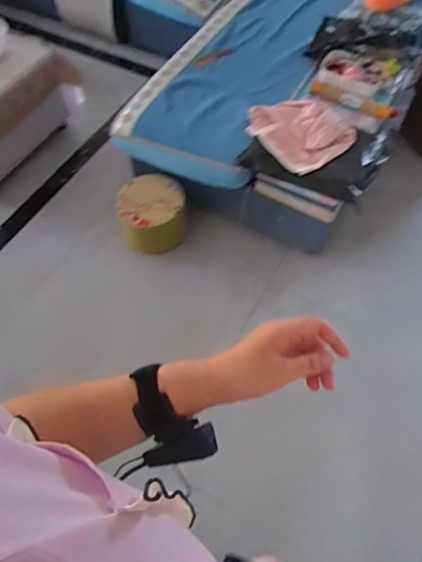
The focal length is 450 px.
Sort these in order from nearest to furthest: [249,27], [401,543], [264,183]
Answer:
1. [401,543]
2. [264,183]
3. [249,27]

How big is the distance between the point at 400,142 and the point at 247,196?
3.694 feet

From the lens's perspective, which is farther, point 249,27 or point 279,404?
point 249,27

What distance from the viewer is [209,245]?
195.3 centimetres

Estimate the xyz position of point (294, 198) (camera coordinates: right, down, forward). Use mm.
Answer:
(313, -309, 1688)

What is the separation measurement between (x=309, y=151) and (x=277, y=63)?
0.678 m

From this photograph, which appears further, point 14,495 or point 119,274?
point 119,274

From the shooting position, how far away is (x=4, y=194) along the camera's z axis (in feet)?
7.093

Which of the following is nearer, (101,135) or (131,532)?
(131,532)

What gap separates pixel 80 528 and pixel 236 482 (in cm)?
146.9

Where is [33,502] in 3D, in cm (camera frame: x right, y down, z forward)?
(-10.5, 13.1, 26.8)

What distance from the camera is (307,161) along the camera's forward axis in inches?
63.38

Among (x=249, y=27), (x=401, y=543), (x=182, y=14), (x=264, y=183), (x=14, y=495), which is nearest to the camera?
(x=14, y=495)

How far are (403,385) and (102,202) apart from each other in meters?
1.523

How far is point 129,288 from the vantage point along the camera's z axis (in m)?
1.970

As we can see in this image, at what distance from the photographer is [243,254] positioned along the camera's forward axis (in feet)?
6.363

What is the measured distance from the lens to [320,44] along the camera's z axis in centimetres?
204.6

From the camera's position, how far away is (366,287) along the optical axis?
1913 mm

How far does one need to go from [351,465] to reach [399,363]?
0.461 metres

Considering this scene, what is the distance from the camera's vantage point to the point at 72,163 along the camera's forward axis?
2310mm

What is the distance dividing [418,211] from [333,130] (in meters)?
0.685

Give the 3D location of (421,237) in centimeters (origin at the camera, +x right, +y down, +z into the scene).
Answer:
(92.4, -18.9, 197.0)

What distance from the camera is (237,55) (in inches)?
81.82
